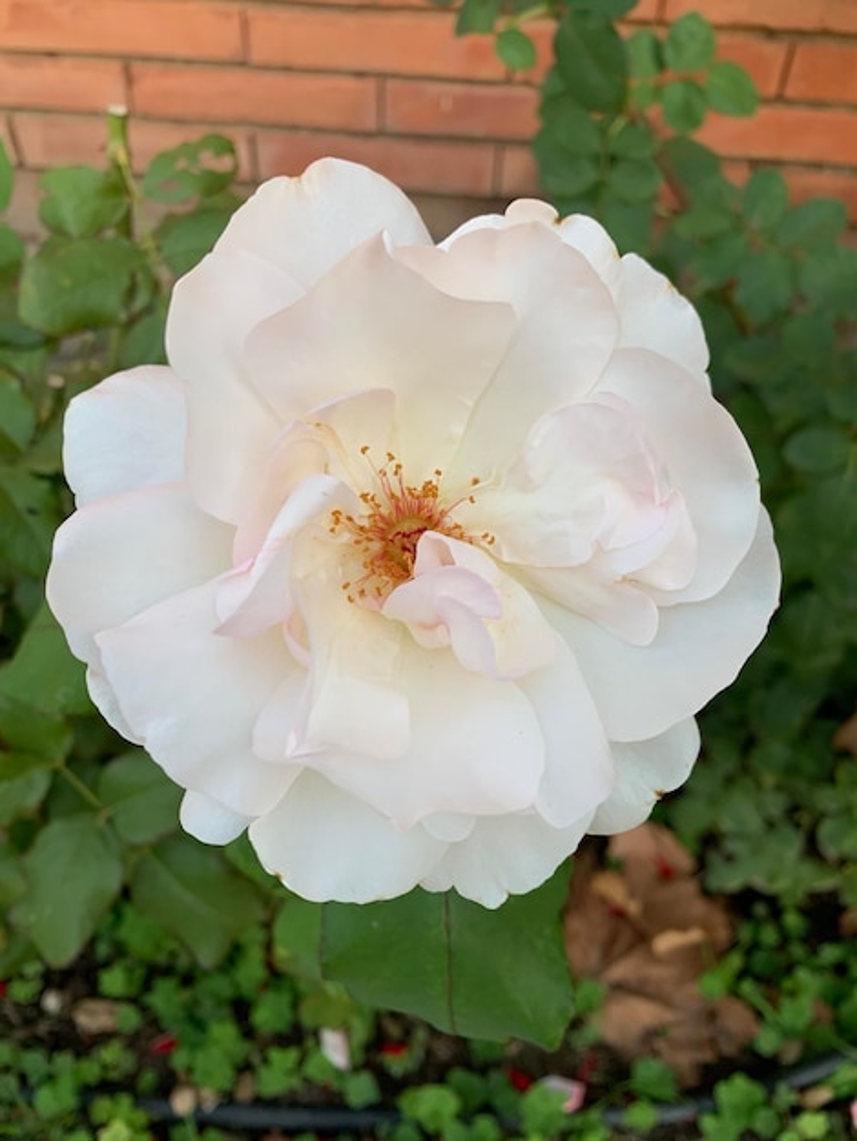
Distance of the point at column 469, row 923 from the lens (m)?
0.840m
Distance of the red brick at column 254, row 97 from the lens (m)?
1.431m
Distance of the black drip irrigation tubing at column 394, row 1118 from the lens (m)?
1.189m
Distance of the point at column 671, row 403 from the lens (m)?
0.693m
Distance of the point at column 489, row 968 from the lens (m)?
0.839m
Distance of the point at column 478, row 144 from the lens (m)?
1.449m
